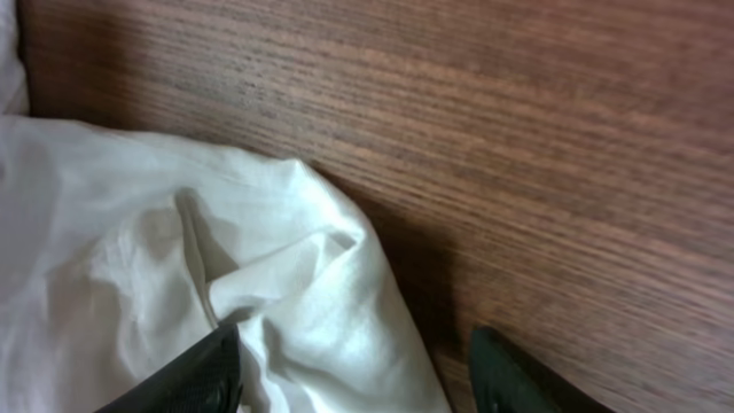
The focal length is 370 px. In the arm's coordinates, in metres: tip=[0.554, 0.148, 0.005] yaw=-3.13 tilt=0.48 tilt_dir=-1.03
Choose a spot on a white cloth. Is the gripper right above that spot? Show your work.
White cloth: pixel (174, 235)
Going straight down, the gripper lands at: (362, 342)
Error right in the image ≈ -0.061 m
Error up in the image ≈ 0.025 m
Image right, in the arm's axes = (cos(yaw), sin(yaw)) = (cos(-3.13), sin(-3.13)) = (-1.000, -0.012)
Image up, in the arm's axes = (-sin(yaw), cos(yaw)) = (0.012, -1.000)
Move = error right × image right + error up × image up = -0.061 × (-1.000, -0.012) + 0.025 × (0.012, -1.000) = (0.061, -0.024) m
Goal = tip + move = (0.554, 0.148) + (0.061, -0.024) = (0.615, 0.124) m
Length of the move = √(0.061² + (-0.024)²) = 0.066 m
Lined up (within 0.02 m)? 0.066 ≥ 0.02, so no
